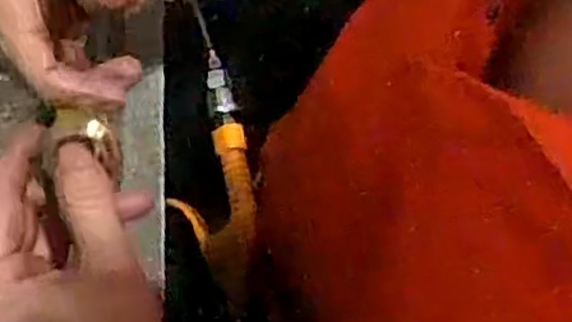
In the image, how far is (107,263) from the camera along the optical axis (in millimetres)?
294

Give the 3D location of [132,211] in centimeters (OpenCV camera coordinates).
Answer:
(-6.8, 2.2, 35.1)

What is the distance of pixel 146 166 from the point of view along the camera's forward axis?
513 mm

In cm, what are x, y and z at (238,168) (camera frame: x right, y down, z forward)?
(-3.5, 0.5, 57.9)

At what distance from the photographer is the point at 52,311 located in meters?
0.28

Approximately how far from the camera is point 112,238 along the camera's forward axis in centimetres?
29.9

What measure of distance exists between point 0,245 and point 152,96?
239 mm

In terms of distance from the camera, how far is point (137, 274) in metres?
0.29

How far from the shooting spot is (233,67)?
1.950ft

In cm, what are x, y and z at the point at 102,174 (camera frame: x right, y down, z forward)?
(-7.1, 0.5, 30.9)

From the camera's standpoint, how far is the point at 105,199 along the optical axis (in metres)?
0.30

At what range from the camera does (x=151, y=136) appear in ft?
1.70

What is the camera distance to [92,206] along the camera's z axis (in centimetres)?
30.2

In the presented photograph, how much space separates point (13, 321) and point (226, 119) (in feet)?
1.07
